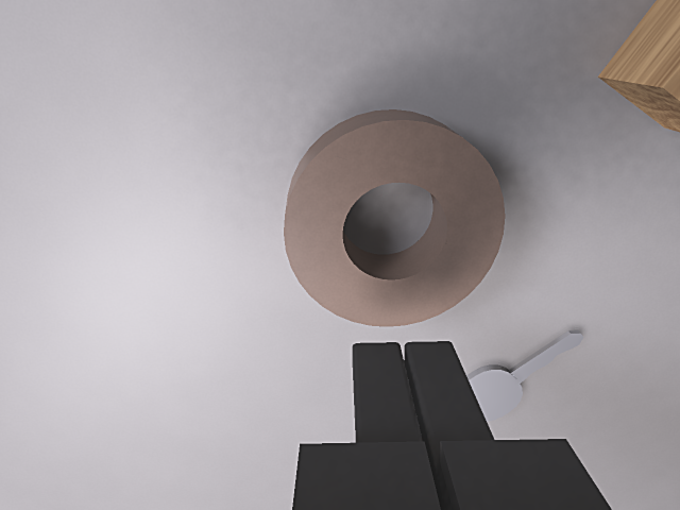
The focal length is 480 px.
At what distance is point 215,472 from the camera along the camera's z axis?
211 mm

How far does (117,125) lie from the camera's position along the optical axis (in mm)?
147

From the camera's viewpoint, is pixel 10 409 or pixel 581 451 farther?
pixel 581 451

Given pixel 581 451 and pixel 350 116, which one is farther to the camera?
pixel 581 451

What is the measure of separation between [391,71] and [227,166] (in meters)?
0.06

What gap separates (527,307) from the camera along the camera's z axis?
7.21 inches

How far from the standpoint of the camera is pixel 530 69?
0.481ft

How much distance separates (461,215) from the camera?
0.476ft

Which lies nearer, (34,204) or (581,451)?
(34,204)

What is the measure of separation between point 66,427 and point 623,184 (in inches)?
9.06

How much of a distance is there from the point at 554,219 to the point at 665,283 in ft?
0.18

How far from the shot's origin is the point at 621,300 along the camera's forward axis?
0.604ft

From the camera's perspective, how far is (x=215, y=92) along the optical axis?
0.474 feet

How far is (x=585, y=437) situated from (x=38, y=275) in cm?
23.1

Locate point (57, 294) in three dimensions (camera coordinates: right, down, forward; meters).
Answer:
(-0.100, 0.014, 0.170)

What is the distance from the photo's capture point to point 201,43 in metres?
0.14

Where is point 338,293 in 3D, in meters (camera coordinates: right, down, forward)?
(-0.001, 0.012, 0.154)
